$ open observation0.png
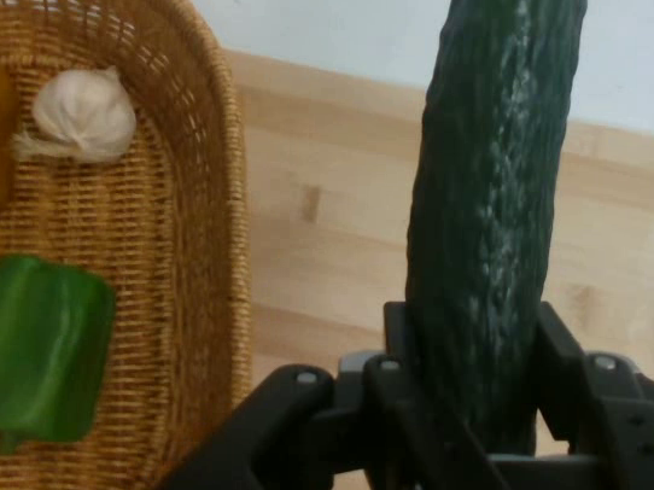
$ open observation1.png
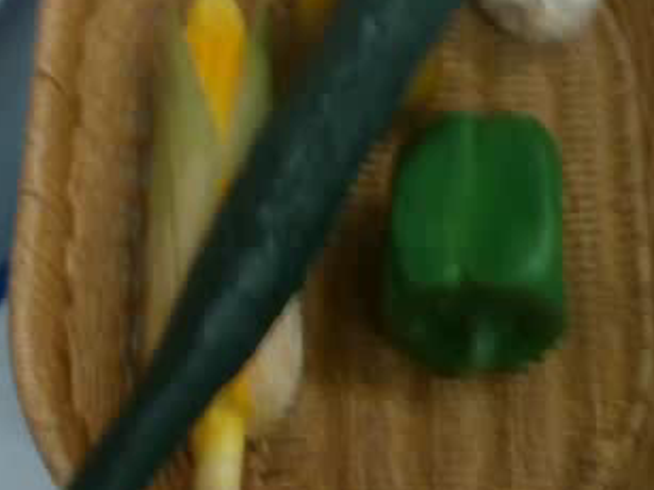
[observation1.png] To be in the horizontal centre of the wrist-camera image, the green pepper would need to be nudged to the left.
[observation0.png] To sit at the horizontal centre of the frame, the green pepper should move right.
